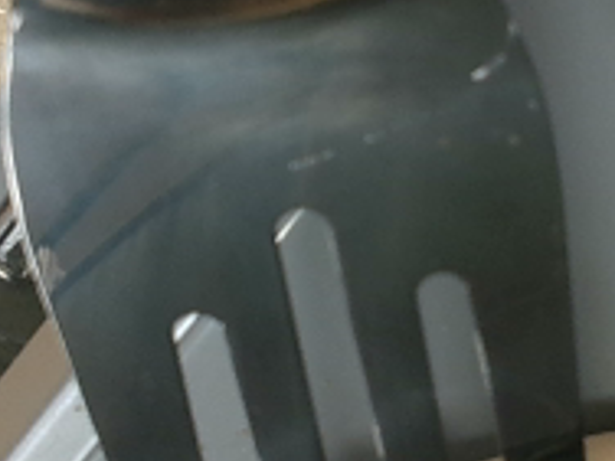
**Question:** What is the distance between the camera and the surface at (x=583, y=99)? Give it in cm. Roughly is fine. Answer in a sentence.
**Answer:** Measured from the camera, the surface at (x=583, y=99) is 14 centimetres away.

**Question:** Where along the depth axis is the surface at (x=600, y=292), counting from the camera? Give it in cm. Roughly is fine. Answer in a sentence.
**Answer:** The range from the camera to the surface at (x=600, y=292) is 15 centimetres.

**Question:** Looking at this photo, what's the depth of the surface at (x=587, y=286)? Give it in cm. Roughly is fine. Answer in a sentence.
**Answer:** The distance from the camera to the surface at (x=587, y=286) is 15 centimetres.

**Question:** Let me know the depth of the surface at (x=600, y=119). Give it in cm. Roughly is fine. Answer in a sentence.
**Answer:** The camera's distance to the surface at (x=600, y=119) comes out to 14 centimetres.

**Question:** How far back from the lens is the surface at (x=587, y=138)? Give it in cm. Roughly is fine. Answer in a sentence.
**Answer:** From where the picture was taken, the surface at (x=587, y=138) is about 14 centimetres away.

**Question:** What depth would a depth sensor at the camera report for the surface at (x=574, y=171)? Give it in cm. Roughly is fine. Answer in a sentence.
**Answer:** From the lens, the surface at (x=574, y=171) is about 15 centimetres away.

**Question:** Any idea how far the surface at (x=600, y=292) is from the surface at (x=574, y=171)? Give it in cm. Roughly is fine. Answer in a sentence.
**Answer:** The distance separating the surface at (x=600, y=292) and the surface at (x=574, y=171) is roughly 2 centimetres.

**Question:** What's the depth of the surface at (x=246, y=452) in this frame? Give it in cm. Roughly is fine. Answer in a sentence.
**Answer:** Relative to the camera, the surface at (x=246, y=452) sits at a depth of 15 centimetres.

